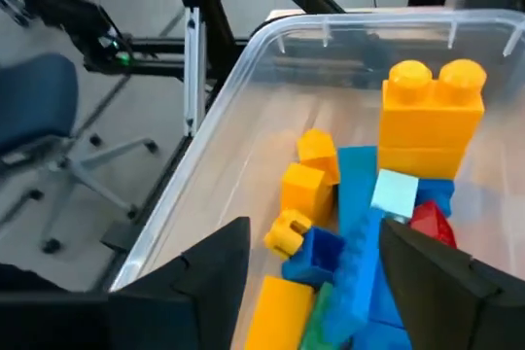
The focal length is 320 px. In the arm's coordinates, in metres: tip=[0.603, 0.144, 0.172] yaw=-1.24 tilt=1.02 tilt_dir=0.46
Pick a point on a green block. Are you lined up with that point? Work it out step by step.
Green block: pixel (310, 336)
Spot straight below the gripper: (335, 308)
Error right in the image ~ -0.019 m
Error up in the image ~ -0.010 m
Image right, in the arm's axes = (cos(yaw), sin(yaw)) = (cos(-1.24), sin(-1.24)) = (0.325, -0.946)
Image up, in the arm's axes = (-sin(yaw), cos(yaw)) = (0.946, 0.325)
Move = error right * image right + error up * image up = -0.019 * (0.325, -0.946) + (-0.010) * (0.946, 0.325) = (-0.016, 0.015) m
Target = tip + move = (0.603, 0.144) + (-0.016, 0.015) = (0.587, 0.159) m
Distance to move = sqrt((-0.016)**2 + 0.015**2) = 0.022 m
Lined up (within 0.02 m)? 0.022 >= 0.02, so no
